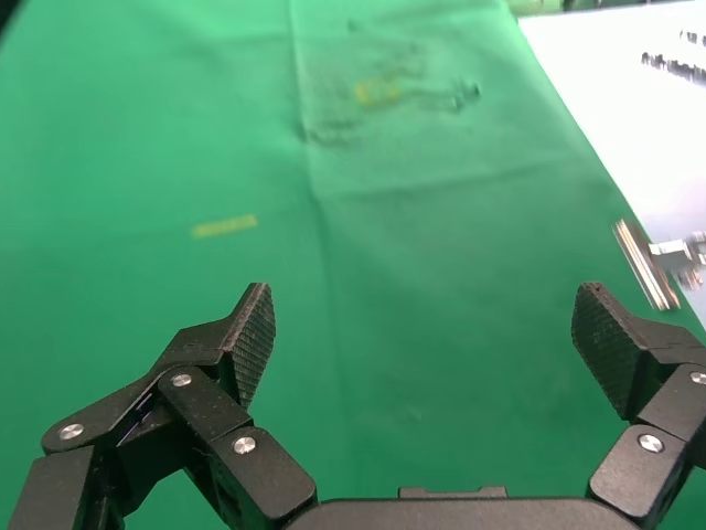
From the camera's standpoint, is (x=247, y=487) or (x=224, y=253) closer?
(x=247, y=487)

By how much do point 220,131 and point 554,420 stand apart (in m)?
0.36

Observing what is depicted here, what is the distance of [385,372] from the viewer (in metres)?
0.29

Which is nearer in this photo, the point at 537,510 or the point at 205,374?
the point at 537,510

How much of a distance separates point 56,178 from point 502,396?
15.69 inches

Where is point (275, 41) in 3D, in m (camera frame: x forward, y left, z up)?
(0.519, 0.081, 0.236)

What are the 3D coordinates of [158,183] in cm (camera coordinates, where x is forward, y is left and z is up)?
(41.3, 15.9, 6.7)

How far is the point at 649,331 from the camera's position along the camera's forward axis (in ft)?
0.37

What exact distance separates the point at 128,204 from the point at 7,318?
0.376ft

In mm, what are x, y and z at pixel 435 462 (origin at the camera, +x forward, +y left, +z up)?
(260, -45, -108)

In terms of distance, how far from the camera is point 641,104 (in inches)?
21.25

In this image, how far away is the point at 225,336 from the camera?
0.12m

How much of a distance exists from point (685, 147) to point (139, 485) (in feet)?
1.90

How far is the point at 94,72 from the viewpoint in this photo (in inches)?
20.29

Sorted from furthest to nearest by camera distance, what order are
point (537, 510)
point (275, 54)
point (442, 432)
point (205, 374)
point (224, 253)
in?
point (275, 54) > point (224, 253) > point (442, 432) > point (205, 374) > point (537, 510)

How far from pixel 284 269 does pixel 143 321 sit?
0.10 meters

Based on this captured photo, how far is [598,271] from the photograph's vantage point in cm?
31.6

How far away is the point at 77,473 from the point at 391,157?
0.35 m

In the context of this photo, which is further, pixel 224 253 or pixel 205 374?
pixel 224 253

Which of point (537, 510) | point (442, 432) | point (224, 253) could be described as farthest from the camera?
point (224, 253)

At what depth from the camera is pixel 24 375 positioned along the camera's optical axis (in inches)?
12.73

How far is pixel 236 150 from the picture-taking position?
1.399ft

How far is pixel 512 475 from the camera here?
250 millimetres
